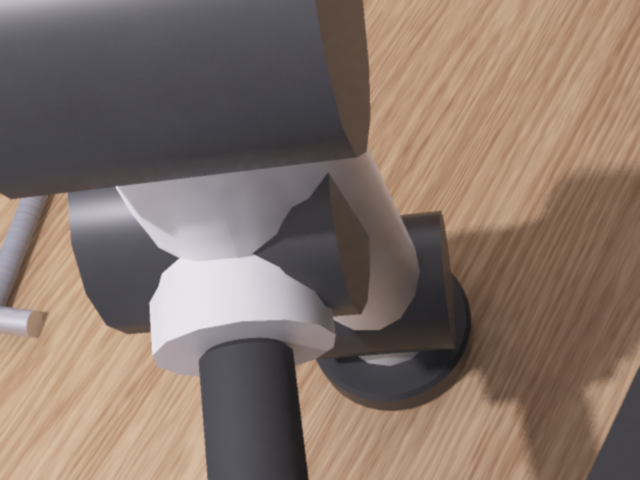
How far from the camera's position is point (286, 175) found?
0.339m

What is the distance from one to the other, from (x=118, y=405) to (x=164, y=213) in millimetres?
528

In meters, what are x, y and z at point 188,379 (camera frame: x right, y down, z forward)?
(-0.121, 0.129, 0.819)

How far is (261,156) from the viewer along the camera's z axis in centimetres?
26.8

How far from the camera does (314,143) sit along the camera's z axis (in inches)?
10.24

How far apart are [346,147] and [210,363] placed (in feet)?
0.508

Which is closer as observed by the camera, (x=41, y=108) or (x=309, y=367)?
(x=41, y=108)

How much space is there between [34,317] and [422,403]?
389 millimetres

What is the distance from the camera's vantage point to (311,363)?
799mm

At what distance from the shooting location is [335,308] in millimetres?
401

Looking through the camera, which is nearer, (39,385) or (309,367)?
(309,367)

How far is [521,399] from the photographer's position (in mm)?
742

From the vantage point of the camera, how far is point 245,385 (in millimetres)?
374

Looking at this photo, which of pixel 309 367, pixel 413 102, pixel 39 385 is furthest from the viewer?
pixel 413 102

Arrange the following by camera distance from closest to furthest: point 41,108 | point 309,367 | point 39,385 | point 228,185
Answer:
point 41,108, point 228,185, point 309,367, point 39,385

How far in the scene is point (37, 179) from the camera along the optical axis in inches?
10.95

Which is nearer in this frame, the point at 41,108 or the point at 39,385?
the point at 41,108

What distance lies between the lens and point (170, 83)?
0.241 metres

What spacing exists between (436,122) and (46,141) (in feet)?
2.197

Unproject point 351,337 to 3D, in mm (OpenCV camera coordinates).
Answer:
(24, 73, 669)

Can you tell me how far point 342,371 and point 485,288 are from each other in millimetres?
153

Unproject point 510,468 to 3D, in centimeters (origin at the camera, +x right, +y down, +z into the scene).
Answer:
(15.4, 18.5, 71.8)

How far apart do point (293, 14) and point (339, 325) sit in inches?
17.80
